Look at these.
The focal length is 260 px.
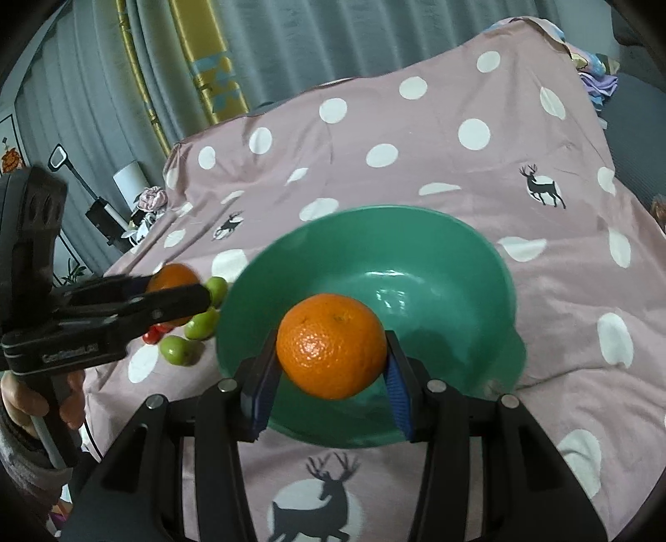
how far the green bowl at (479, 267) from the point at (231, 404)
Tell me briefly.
Roughly 7.1 in.

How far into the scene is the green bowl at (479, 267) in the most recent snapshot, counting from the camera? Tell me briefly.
Depth: 6.7 in.

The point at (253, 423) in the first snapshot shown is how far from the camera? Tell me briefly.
Looks like 2.6 in.

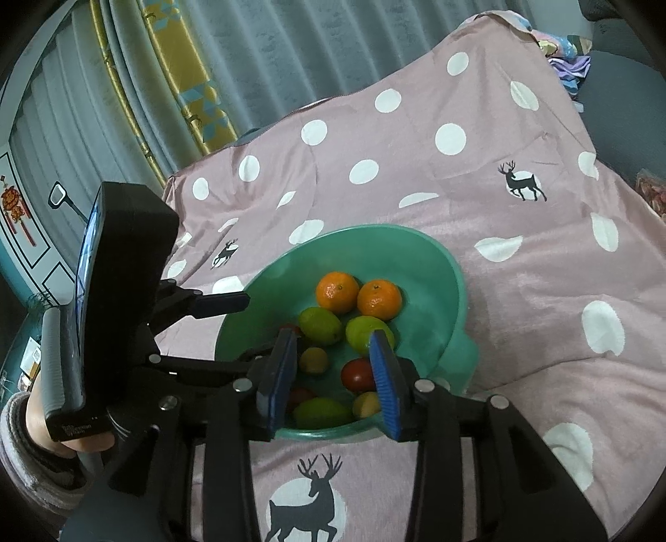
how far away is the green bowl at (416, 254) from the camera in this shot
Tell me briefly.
8.8 in.

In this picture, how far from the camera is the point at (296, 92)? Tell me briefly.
Estimated at 32.9 in.

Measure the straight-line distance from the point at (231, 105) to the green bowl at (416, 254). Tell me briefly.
roughly 43.3 in

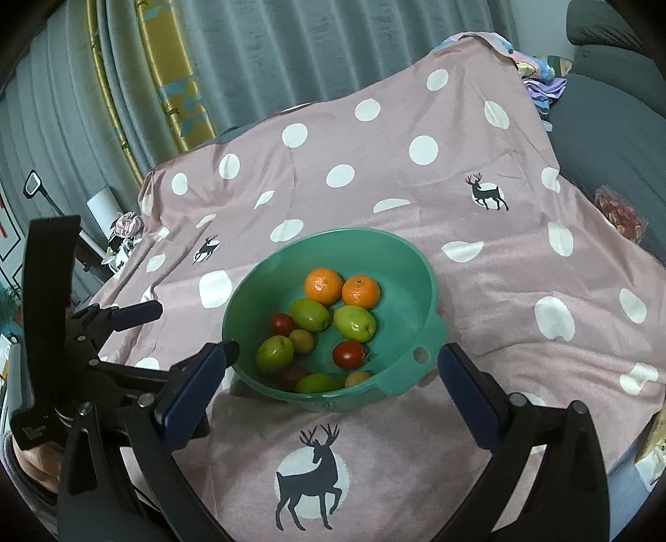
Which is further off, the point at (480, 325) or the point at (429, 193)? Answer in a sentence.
It's the point at (429, 193).

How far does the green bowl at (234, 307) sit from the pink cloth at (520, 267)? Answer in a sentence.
My estimate is 14.5 in.

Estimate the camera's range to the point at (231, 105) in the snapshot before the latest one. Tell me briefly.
About 34.5 in.

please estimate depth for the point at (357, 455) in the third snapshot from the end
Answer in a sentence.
It's roughly 5.7 in from the lens.

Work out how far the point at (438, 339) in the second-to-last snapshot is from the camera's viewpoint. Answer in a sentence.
It's roughly 8.0 in from the lens.

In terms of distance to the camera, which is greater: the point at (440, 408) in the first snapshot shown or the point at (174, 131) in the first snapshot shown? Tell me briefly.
the point at (174, 131) in the first snapshot shown

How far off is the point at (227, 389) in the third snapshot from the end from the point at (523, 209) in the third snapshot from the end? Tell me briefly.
Around 15.9 in, point to point.

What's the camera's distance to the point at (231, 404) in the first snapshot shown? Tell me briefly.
Somewhere near 2.7 in.

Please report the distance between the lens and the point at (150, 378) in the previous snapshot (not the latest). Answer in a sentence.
The depth is 3.3 in.

